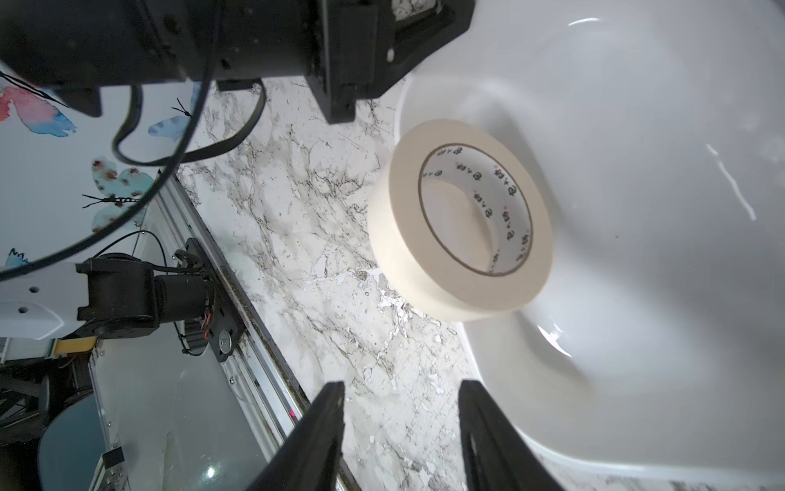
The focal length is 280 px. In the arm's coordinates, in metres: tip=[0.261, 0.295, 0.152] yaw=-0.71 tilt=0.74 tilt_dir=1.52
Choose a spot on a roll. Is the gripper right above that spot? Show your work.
Roll: at (456, 178)
Going straight down, the gripper lands at: (483, 329)
Offset right in the picture ≈ 0.001 m
Offset up in the picture ≈ 0.095 m
Picture right, in the arm's axes = (cos(yaw), sin(yaw)) = (cos(-0.71), sin(-0.71)) = (0.758, -0.652)
Picture up, in the arm's axes = (-sin(yaw), cos(yaw)) = (0.652, 0.758)
Move = offset right × picture right + offset up × picture up = 0.001 × (0.758, -0.652) + 0.095 × (0.652, 0.758) = (0.063, 0.071) m
Target = tip + move = (0.261, 0.295) + (0.063, 0.071) = (0.324, 0.366) m
Distance to move = √(0.063² + 0.071²) = 0.095 m
Lined up (within 0.02 m)? 0.095 ≥ 0.02, so no
